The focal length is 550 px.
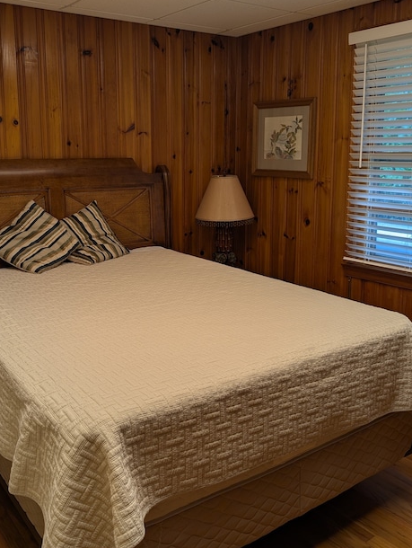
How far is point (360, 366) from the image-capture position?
2169 millimetres

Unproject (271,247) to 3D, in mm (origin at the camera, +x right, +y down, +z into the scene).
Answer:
(522, -215, 4439)

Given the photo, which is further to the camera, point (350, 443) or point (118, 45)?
point (118, 45)

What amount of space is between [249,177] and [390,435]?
2591mm

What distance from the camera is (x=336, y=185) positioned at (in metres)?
3.82

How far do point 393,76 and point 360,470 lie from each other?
228 centimetres

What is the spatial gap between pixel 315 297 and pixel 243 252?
2007 mm

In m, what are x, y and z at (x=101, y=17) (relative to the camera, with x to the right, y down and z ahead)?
(-0.71, -1.76, 3.68)

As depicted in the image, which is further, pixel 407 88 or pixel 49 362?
pixel 407 88

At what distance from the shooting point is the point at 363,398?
7.21ft

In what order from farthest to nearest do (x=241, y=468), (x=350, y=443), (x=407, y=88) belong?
(x=407, y=88) → (x=350, y=443) → (x=241, y=468)

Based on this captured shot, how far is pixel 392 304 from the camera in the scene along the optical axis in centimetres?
359

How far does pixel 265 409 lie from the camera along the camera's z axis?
75.1 inches

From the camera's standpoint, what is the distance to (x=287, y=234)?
4.27 meters

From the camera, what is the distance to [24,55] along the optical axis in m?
3.45

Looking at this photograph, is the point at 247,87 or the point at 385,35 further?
the point at 247,87

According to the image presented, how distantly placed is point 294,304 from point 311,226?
153cm

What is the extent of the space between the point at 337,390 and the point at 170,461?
0.74 metres

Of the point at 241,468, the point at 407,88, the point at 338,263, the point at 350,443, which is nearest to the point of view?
the point at 241,468

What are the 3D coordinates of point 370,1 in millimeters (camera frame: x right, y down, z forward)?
(1004, -1666, 3331)

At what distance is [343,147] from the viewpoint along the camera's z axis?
3.72 metres

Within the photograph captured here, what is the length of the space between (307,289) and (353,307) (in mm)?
397

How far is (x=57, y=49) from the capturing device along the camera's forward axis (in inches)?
141
